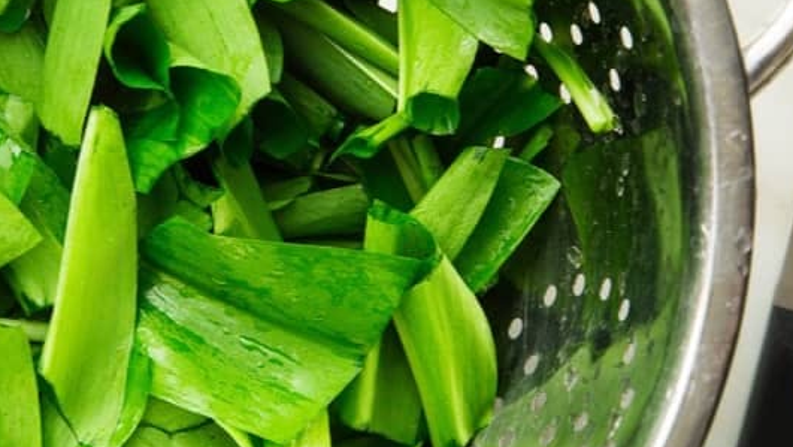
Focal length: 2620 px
Question: How long would the wide green leaf blade located at <94, 287> be if I held it up to a ruler (centimetres)? Digits only.
Answer: 7.1

Question: Depth to the wide green leaf blade located at <94, 287>, please. Measure in centimetres. Digits only.
Answer: 55.6

